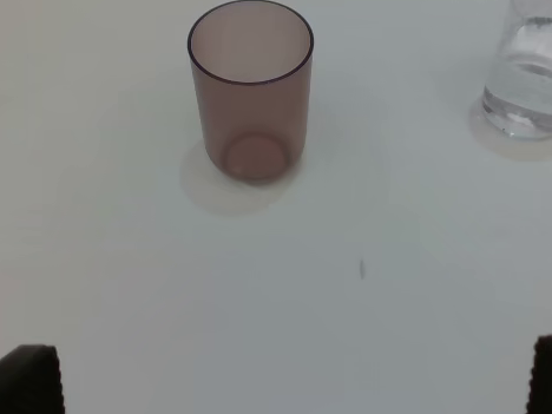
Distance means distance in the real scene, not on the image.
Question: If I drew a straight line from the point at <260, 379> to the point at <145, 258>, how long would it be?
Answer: Around 9.3 cm.

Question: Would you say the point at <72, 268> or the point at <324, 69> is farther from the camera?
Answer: The more distant is the point at <324, 69>.

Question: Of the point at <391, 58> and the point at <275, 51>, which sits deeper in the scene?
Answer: The point at <391, 58> is further away.

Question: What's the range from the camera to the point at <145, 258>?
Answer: About 39.0 cm from the camera.

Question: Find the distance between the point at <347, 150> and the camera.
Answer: Roughly 44.0 cm.

